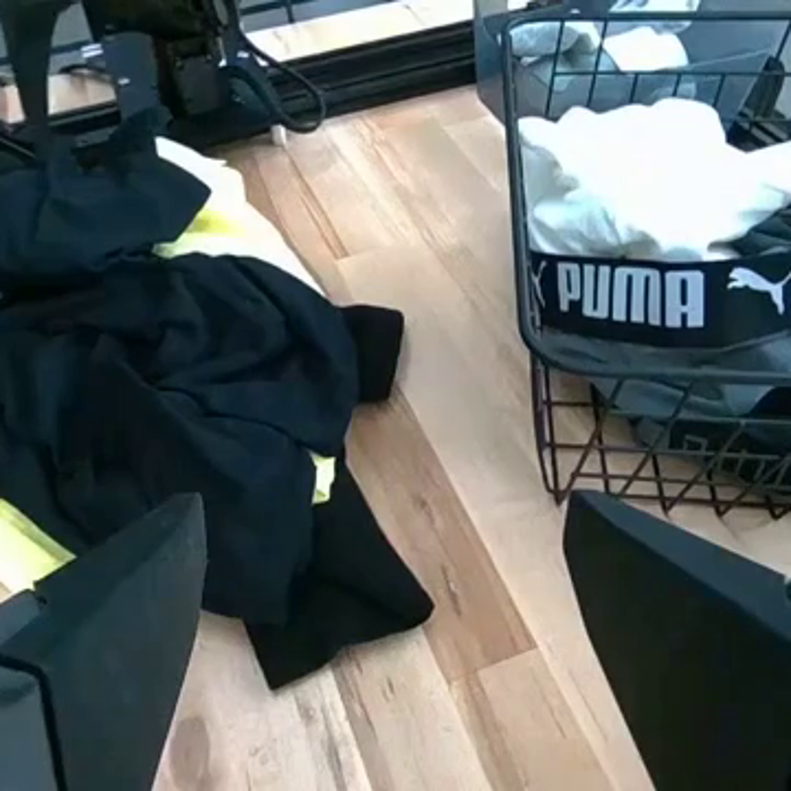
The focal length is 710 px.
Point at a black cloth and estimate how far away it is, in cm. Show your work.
Position in the image: (157, 374)
Edge pixels: (71, 548), (270, 265)
Size in pixels = sqrt((270 - 71)**2 + (548 - 265)**2) = 346 px
True size ~ 16.7 cm
Depth = focal length * true size / size in pixels = 710 * 16.7 / 346 = 34.3 cm
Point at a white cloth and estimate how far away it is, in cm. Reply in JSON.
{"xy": [647, 190], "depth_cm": 32.3}
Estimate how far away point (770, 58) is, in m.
0.462
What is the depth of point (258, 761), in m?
0.286
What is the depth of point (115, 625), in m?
0.071
